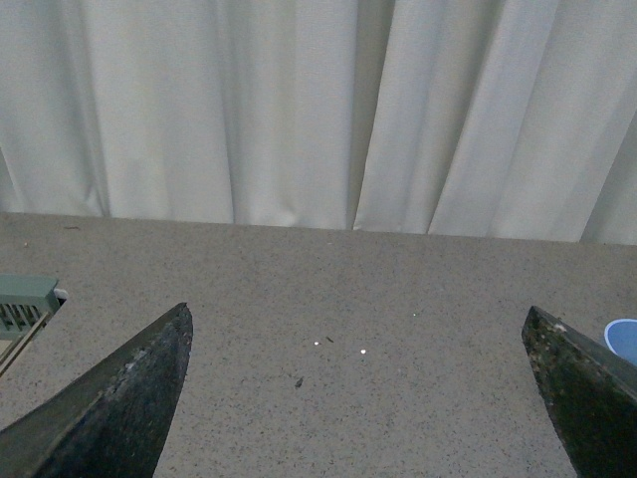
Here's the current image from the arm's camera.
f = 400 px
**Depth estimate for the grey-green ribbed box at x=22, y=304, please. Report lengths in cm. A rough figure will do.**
48 centimetres

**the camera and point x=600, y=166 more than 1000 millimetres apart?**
no

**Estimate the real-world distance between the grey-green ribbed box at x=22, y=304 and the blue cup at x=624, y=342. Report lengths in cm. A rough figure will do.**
66 centimetres

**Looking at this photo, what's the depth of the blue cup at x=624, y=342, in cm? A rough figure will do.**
37 centimetres

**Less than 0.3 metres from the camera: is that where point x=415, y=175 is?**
no

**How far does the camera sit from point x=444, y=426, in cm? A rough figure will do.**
38 centimetres

